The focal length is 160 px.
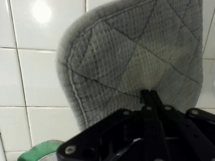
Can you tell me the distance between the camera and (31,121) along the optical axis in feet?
1.121

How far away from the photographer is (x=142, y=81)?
0.526 ft

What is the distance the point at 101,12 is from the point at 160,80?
89 mm

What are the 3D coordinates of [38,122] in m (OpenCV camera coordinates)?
(-0.138, 0.085, 0.344)

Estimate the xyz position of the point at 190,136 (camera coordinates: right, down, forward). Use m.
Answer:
(0.045, 0.030, 0.085)

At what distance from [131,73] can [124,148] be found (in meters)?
0.068

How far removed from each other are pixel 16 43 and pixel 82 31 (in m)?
0.204

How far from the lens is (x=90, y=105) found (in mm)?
150

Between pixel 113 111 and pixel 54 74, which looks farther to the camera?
pixel 54 74

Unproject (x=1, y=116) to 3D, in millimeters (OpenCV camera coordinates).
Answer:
(-203, 69, 333)

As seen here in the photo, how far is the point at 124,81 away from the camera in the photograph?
0.155 m

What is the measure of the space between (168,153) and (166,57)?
0.105 metres

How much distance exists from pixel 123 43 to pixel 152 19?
0.032 metres

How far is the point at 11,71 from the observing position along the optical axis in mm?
300

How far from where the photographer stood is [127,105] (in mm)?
167

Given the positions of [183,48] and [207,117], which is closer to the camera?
[207,117]

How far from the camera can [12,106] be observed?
1.075ft

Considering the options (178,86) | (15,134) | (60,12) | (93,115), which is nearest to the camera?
(93,115)

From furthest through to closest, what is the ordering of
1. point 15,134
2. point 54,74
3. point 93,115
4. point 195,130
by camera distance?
1. point 15,134
2. point 54,74
3. point 93,115
4. point 195,130

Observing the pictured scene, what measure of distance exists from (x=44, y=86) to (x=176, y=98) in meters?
0.236

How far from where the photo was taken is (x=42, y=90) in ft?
1.042

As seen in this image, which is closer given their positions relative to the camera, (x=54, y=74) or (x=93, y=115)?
(x=93, y=115)

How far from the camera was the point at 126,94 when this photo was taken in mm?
161
